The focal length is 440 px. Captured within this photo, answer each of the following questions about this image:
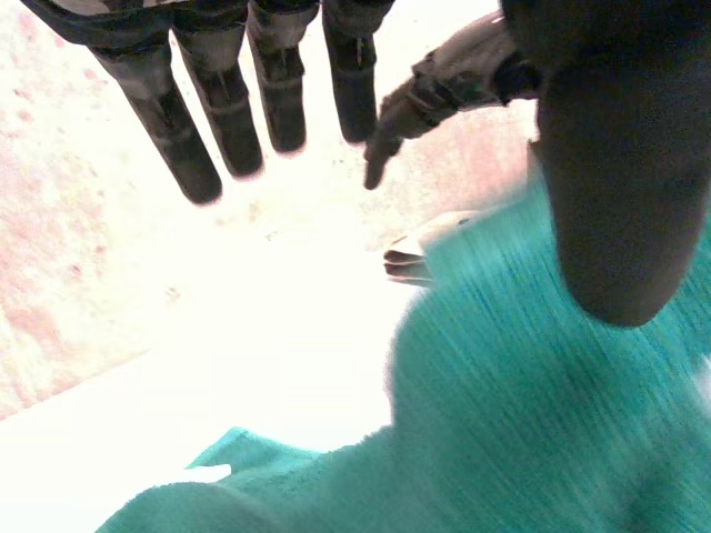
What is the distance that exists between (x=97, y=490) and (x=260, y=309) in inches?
16.61

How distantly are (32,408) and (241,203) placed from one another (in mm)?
421

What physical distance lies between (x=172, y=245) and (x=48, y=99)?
9.73 inches

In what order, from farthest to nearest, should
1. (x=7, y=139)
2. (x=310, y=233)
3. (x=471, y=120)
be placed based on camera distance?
1. (x=471, y=120)
2. (x=310, y=233)
3. (x=7, y=139)

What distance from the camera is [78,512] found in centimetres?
31.0

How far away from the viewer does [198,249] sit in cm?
70.9

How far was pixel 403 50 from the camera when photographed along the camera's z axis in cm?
109.2

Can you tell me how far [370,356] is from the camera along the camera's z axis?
44.0 cm

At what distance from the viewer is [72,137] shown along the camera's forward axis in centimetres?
58.4

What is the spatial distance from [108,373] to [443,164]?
3.140ft

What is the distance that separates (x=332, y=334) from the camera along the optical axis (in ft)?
1.720

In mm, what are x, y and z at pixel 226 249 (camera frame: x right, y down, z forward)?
(-223, -36, 745)

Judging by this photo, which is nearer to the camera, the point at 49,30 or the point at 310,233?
the point at 49,30

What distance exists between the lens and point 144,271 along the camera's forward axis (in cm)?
65.0

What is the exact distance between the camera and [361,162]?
0.981 m

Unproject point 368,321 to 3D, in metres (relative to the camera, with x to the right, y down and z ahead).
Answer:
(0.014, 0.063, 0.540)

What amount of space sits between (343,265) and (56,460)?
1.971 feet

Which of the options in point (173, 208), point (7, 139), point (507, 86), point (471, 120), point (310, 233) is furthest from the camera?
point (471, 120)

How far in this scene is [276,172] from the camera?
820mm

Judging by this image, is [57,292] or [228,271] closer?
[57,292]

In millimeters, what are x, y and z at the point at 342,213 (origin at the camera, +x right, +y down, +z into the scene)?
(-30, -122, 942)

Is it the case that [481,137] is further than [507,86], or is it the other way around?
[481,137]

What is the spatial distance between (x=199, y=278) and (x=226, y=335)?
0.130 metres
